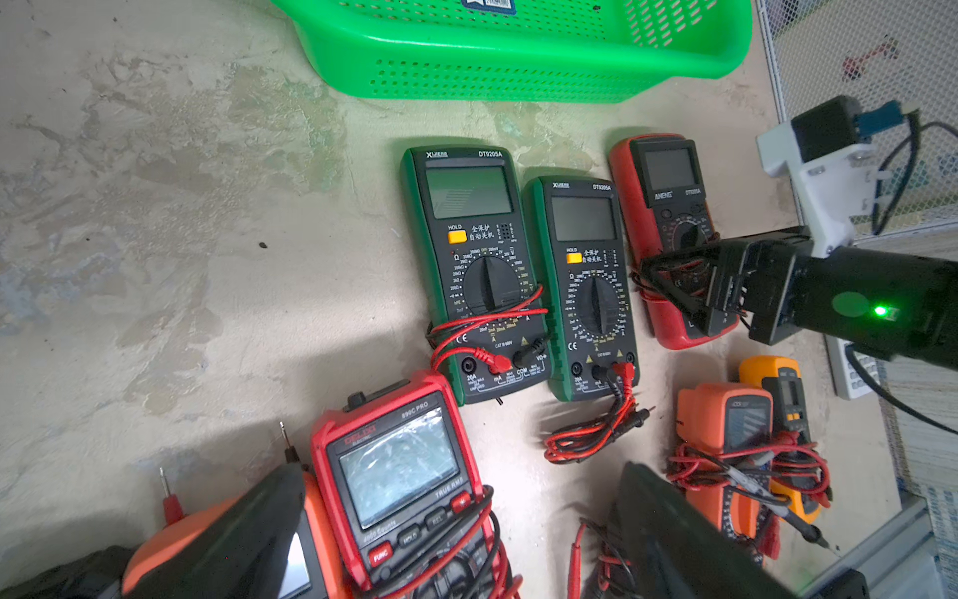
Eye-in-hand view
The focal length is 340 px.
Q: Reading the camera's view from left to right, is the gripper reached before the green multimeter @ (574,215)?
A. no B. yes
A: B.
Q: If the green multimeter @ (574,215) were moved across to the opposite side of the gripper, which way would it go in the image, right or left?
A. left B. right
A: A.
